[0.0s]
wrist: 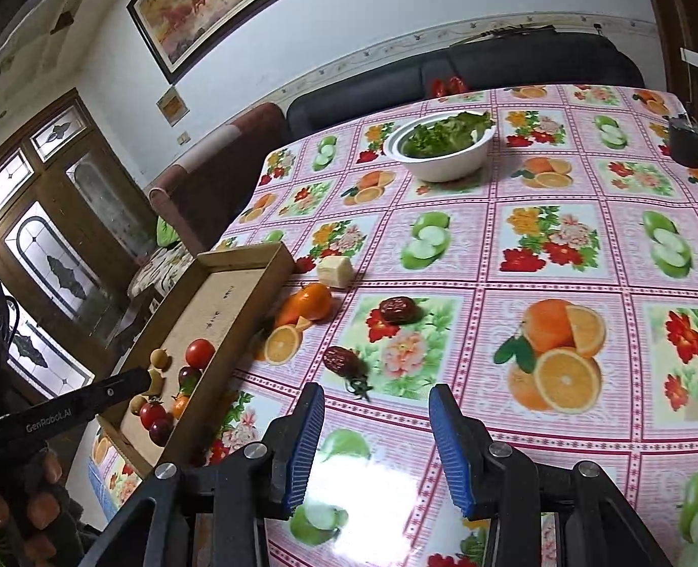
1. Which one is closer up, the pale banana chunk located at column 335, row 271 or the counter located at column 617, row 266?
The counter.
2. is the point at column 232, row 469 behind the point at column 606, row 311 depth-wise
No.
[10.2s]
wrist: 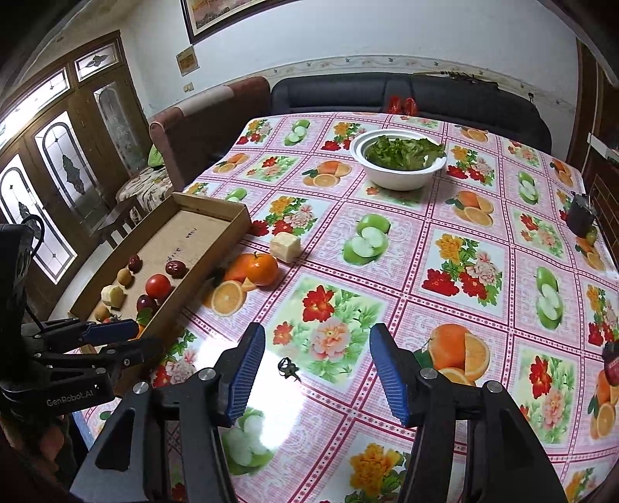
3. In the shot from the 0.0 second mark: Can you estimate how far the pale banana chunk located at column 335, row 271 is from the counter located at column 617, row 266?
Approximately 25.7 cm.
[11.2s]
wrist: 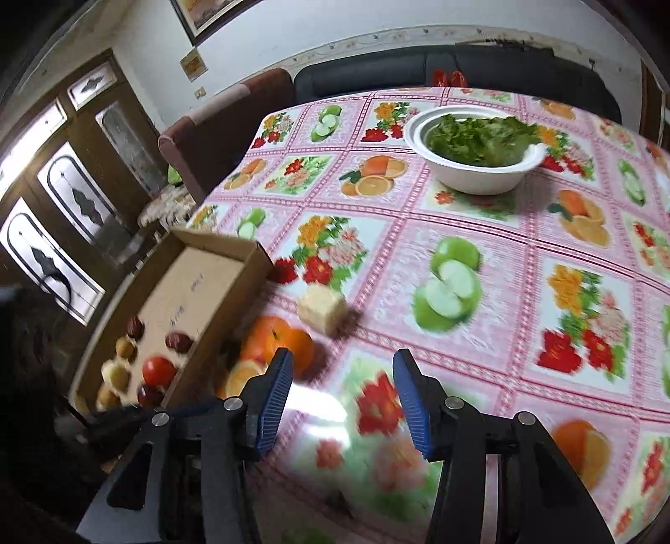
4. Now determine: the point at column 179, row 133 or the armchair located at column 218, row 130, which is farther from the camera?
The armchair located at column 218, row 130.
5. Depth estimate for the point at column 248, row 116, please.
Approximately 119.8 cm.
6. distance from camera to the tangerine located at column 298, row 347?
Approximately 16.6 cm.
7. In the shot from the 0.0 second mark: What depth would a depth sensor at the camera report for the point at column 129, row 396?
Approximately 16.8 cm.
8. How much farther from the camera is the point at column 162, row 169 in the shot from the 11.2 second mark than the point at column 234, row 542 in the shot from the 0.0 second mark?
234.8 cm.
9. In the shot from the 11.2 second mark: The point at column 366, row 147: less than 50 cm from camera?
Yes.
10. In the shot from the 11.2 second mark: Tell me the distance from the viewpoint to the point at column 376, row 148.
Approximately 31.8 cm.
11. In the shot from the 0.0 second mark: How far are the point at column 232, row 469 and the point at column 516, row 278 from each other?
Approximately 24.0 cm.
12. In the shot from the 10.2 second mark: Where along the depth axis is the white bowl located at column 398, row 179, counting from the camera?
Approximately 29.9 cm.
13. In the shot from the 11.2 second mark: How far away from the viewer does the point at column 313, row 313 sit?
Approximately 17.6 cm.
